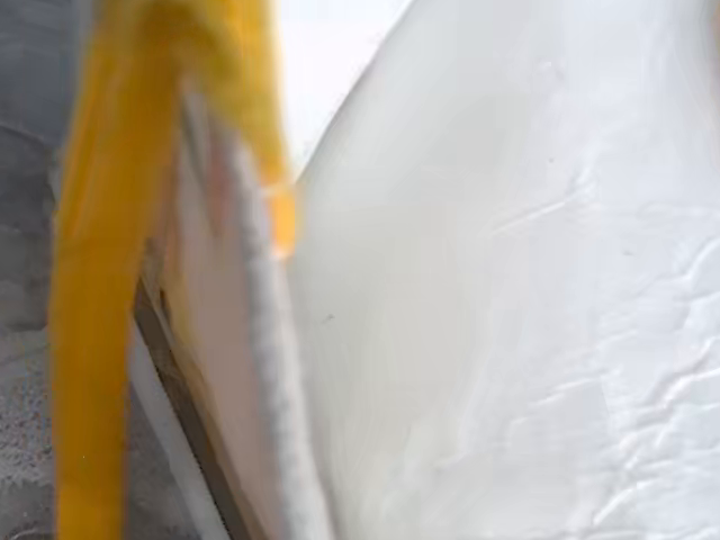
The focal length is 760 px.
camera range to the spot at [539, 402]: 152 millimeters
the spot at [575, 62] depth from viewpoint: 154 millimeters
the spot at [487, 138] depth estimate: 156 millimeters
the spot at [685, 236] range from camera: 148 millimeters
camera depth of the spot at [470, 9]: 157 millimeters
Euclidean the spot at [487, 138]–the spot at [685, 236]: 42 millimeters
